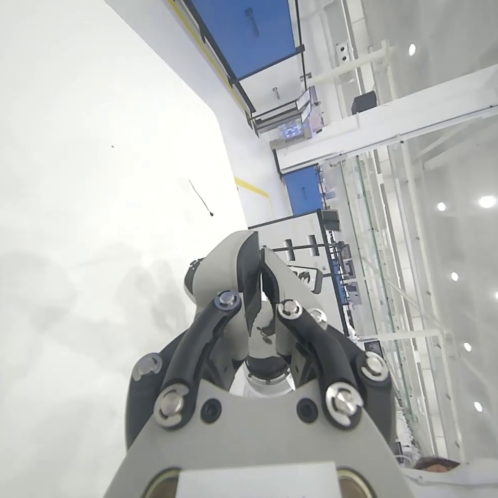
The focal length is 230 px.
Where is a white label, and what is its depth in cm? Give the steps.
Pixel: (297, 481)
Opposite edges: (178, 481), (337, 481)
Apparent span = 337 − 178 = 159 px
Actual span ≈ 3.2 cm
Distance = focal length × actual span / apparent span = 230 × 3.2 / 159 = 4.6 cm
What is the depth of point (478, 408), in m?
3.42
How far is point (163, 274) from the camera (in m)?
0.33
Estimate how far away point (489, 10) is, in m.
1.96
